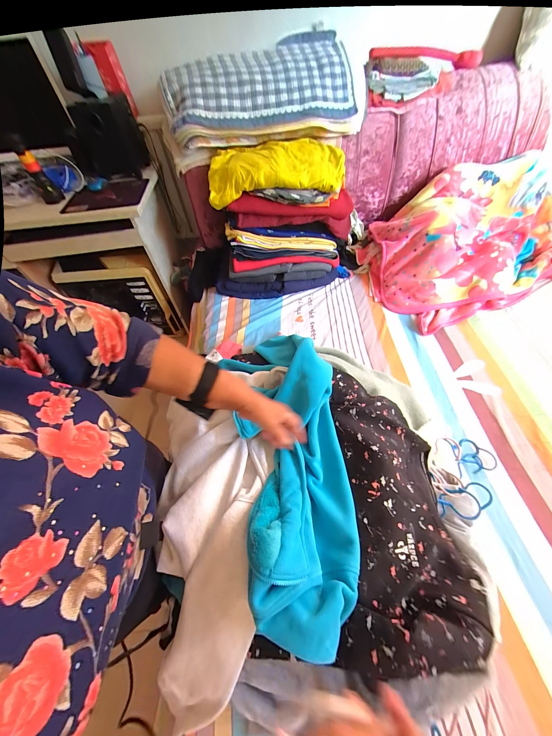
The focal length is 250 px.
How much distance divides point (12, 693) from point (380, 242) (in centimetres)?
127.1

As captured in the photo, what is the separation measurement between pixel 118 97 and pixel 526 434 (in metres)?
1.716

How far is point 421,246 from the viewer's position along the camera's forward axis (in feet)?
3.166

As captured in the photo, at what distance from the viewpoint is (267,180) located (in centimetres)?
86.0

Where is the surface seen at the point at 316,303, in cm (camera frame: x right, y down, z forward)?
(16.9, -27.2, 104.1)

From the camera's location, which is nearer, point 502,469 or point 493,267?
point 502,469

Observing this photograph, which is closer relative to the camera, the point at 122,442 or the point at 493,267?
the point at 122,442

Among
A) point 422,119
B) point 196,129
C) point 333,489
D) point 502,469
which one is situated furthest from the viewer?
point 422,119

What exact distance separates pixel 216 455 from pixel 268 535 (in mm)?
264

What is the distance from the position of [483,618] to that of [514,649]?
0.231 metres

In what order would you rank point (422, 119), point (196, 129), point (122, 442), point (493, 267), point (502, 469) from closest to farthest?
1. point (122, 442)
2. point (502, 469)
3. point (196, 129)
4. point (493, 267)
5. point (422, 119)

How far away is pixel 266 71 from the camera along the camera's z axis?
0.830 m

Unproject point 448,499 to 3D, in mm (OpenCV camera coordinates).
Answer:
(373, 283, 536)

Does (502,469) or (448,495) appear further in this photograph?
(502,469)

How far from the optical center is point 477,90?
1.018 meters

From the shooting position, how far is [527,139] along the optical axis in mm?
1072

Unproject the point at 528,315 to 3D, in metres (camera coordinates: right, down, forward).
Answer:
(0.950, -0.198, 0.936)

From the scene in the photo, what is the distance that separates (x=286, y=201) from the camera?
0.870 m

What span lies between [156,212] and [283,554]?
4.456 feet

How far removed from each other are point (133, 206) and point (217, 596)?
108.8cm

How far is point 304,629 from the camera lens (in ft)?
1.111

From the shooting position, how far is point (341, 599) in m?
0.369

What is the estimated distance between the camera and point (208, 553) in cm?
41.8
